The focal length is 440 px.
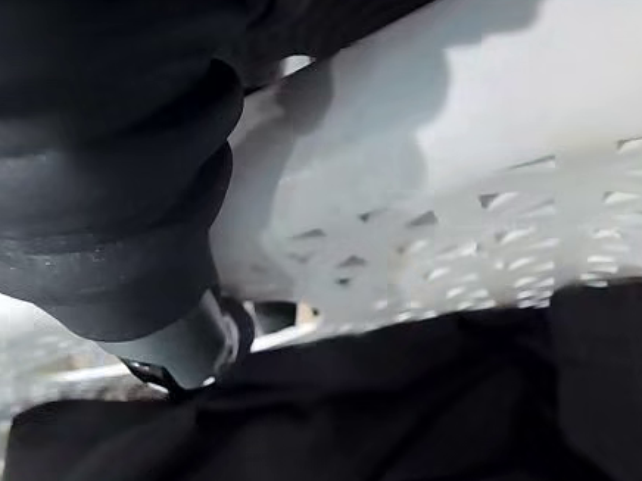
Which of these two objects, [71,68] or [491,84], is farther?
[491,84]

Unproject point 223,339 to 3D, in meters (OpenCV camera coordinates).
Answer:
(-0.021, 0.021, 0.095)

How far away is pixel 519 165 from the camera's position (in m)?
0.065

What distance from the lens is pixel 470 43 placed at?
0.194 feet

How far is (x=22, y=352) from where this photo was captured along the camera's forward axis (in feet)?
0.354

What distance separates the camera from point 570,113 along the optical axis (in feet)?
0.194

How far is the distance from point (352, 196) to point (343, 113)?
0.51 inches

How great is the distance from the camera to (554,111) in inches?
2.33

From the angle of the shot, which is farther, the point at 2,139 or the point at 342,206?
the point at 342,206

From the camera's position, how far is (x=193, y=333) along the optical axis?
0.278 ft

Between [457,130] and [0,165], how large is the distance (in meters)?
0.055

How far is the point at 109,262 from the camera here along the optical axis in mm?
61

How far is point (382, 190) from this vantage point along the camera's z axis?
0.069 metres

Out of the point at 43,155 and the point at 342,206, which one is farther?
the point at 342,206

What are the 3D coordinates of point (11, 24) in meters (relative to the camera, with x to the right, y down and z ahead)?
(-0.024, -0.017, 0.034)

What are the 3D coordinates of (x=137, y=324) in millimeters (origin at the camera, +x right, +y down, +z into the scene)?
(-30, 14, 75)

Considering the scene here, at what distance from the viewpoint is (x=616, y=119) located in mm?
60

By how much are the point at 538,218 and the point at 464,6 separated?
45mm

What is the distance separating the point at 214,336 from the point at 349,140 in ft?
0.162

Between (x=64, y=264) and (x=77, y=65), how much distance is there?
0.032 m
